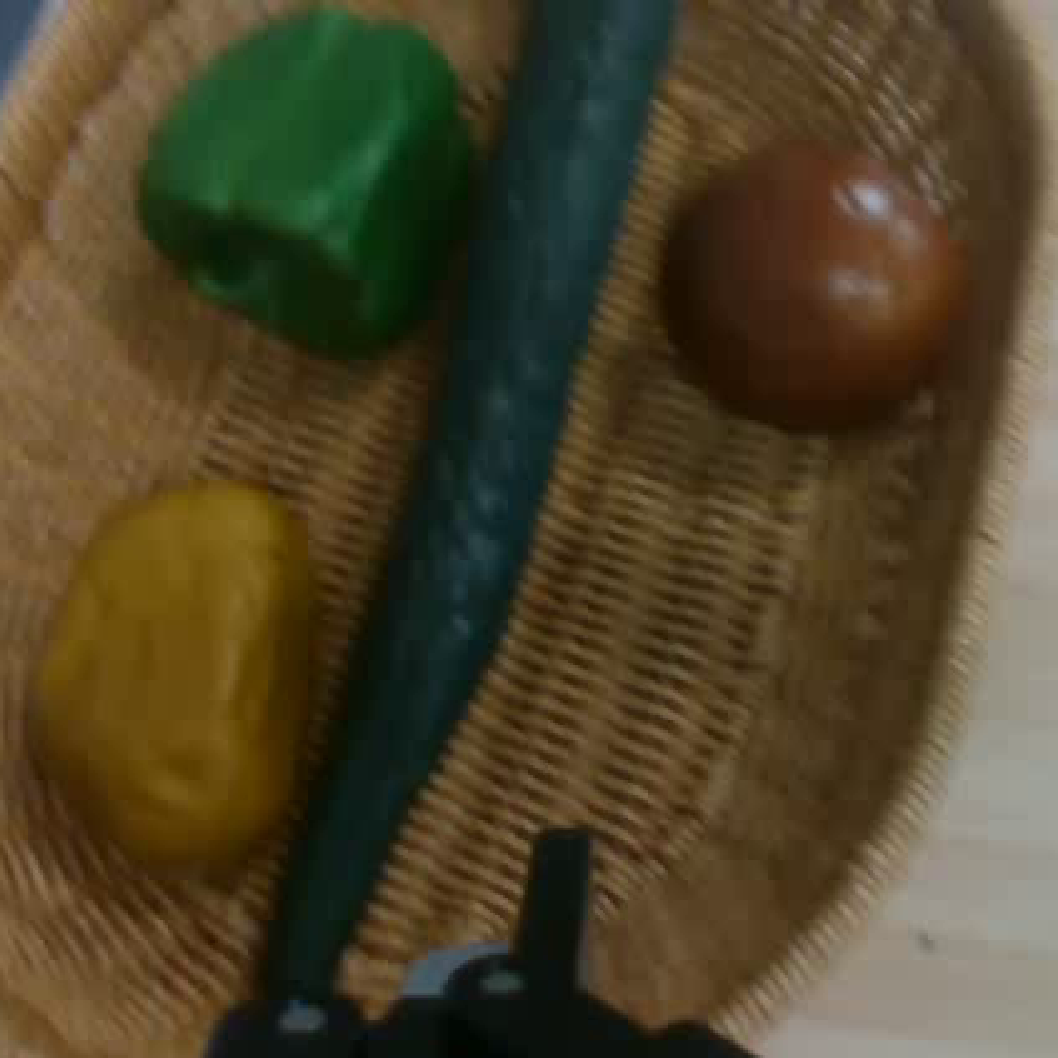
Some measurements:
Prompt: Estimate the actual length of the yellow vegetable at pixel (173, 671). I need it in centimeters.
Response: 9.5

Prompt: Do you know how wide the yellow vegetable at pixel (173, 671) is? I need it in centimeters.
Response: 6.5

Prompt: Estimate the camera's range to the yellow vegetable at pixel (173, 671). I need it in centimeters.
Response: 36.0

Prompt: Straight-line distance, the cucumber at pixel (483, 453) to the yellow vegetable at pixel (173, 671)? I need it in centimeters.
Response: 9.1

